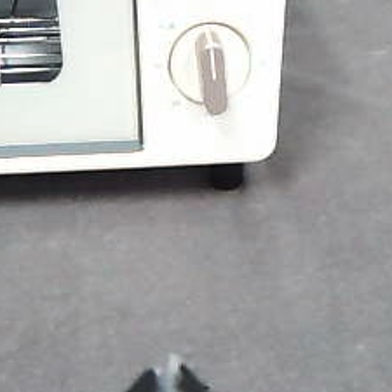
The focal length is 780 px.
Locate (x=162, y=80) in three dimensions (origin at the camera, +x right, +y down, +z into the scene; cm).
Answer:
(-1.5, -5.2, 35.5)

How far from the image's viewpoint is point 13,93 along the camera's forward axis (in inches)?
13.93

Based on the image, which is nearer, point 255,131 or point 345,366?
point 345,366

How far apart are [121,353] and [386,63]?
1.135ft

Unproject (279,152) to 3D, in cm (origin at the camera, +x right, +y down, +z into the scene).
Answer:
(4.7, -2.5, 44.7)

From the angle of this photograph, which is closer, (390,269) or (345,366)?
(345,366)

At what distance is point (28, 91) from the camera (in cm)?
35.4

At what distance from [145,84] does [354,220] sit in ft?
0.40

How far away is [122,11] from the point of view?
13.37 inches

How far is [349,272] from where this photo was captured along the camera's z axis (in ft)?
1.15

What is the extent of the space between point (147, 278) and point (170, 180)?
3.37 inches

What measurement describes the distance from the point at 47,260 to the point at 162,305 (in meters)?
0.06

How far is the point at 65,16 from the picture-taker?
33.9 cm

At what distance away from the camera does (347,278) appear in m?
0.35

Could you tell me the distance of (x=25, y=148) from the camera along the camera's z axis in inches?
14.51

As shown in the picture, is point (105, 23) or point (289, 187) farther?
point (289, 187)

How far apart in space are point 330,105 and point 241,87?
15.6cm

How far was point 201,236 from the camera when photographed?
374 millimetres

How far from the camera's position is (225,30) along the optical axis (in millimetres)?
345

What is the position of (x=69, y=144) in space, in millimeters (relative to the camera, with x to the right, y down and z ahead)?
(-60, -25, 370)

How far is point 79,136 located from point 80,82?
2.7cm

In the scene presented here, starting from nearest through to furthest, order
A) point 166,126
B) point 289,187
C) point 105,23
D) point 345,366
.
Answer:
1. point 345,366
2. point 105,23
3. point 166,126
4. point 289,187

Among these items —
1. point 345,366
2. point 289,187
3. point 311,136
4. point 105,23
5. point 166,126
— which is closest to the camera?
point 345,366
